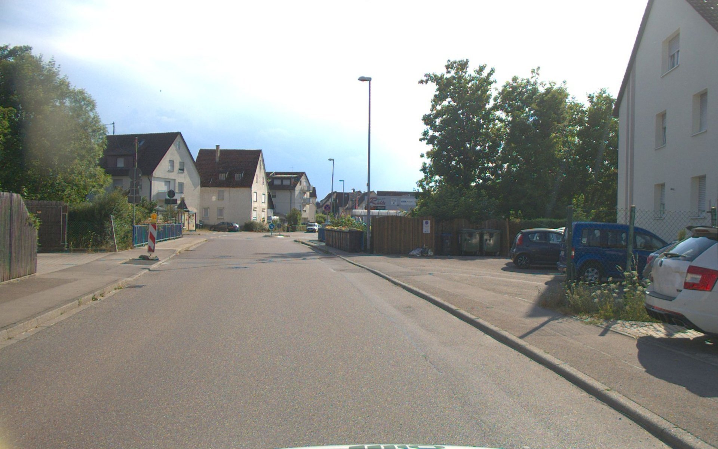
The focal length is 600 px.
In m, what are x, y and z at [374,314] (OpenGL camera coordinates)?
(0.17, -1.59, -10.69)

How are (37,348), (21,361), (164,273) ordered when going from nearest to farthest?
1. (21,361)
2. (37,348)
3. (164,273)

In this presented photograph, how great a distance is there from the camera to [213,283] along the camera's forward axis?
15799 mm

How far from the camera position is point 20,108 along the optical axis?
124 feet

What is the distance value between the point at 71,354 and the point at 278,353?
2687 millimetres

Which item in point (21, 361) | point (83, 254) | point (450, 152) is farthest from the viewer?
point (450, 152)

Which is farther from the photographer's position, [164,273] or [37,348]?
[164,273]

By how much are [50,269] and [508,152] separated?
28.3m

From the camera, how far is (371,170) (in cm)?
2945

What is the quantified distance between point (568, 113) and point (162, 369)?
41.3 metres

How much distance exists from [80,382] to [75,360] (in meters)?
1.32

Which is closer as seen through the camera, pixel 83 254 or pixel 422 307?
pixel 422 307

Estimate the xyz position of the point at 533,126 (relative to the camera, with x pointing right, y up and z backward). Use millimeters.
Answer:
(11147, 5906, -39814)

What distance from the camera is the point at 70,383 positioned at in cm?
633

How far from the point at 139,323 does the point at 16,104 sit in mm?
34618

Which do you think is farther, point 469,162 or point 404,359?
point 469,162

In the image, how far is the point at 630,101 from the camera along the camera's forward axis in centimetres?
2782

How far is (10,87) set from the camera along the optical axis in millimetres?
38167

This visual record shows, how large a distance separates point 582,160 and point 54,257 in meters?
31.5

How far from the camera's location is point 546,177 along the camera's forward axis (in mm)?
37583

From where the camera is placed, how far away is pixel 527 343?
7.92m

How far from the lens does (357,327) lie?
30.8ft

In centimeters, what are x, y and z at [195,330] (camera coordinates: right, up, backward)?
(-258, -159, -920)
